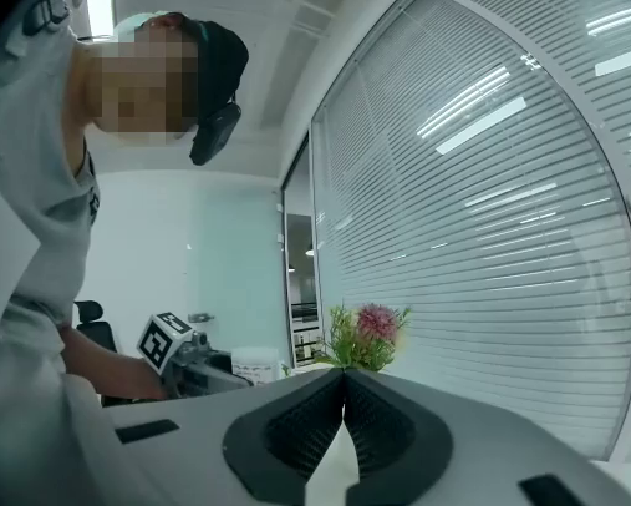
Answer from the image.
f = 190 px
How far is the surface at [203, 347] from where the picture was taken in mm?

269 mm

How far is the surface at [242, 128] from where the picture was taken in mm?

2290 mm

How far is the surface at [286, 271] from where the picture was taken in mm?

1944 mm

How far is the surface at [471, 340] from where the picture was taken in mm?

305 mm

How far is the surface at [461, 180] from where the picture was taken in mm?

359 mm

